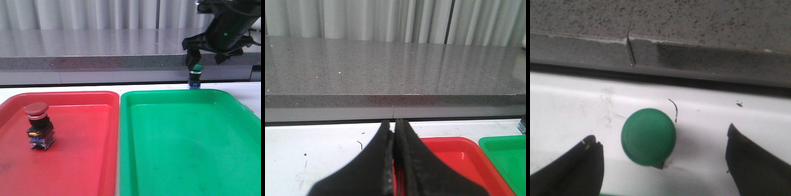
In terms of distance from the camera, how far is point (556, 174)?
75 millimetres

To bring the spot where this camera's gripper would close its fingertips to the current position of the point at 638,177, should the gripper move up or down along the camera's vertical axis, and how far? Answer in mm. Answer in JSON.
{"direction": "down", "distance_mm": 46}

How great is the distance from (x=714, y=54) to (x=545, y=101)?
18.5cm

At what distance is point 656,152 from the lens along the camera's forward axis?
0.432 feet

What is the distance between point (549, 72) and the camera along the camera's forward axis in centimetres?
23.6

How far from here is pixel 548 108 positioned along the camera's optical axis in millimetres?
219

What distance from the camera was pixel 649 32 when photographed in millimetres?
144

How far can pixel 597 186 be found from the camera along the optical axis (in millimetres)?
109

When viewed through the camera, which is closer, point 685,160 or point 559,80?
point 685,160

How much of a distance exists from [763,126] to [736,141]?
13.3 cm

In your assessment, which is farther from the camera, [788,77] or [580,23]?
[788,77]

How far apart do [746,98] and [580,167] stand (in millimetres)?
190

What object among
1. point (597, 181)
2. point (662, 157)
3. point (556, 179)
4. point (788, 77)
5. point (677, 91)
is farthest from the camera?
point (677, 91)

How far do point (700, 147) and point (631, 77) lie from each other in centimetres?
10.8

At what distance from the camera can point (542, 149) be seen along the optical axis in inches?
8.03

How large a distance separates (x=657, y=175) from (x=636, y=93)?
8.9 centimetres

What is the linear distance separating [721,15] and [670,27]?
40mm

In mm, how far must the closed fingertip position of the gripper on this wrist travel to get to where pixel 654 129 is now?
24

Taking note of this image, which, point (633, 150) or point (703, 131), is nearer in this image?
point (633, 150)

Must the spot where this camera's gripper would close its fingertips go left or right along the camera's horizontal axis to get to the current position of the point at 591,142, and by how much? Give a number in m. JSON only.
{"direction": "left", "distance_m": 0.037}

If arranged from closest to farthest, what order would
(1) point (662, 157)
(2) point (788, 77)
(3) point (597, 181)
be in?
1. (3) point (597, 181)
2. (1) point (662, 157)
3. (2) point (788, 77)

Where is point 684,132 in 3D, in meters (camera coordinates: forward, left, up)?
(0.210, -0.026, -0.041)

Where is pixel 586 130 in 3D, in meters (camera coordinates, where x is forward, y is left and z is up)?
(0.210, 0.075, -0.039)

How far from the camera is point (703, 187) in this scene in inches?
7.47

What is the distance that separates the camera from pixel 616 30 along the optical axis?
145 millimetres

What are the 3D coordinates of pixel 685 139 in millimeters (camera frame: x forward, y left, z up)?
(207, -27, -47)

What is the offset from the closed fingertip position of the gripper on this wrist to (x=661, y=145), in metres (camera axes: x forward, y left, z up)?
(0.017, 0.001, -0.003)
